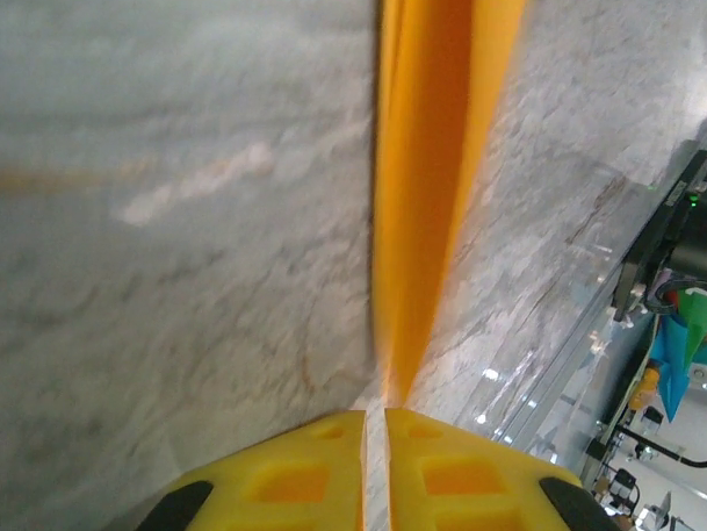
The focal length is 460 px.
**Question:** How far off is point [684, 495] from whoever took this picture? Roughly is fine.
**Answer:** 3492mm.

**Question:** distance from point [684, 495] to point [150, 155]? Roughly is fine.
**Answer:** 4699mm.

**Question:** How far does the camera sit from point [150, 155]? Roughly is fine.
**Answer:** 45mm.

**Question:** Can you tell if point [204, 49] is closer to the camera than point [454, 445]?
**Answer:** Yes.

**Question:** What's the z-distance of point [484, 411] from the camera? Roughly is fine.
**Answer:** 177mm.

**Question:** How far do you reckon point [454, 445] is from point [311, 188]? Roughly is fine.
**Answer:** 46mm.

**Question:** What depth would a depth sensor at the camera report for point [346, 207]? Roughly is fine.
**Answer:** 70mm.

